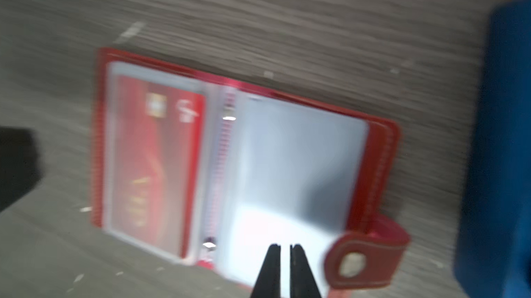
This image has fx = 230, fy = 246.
Input: Depth of the reddish card @ (159, 114) from the viewer?
1: 116mm
2: 57mm
Output: 1
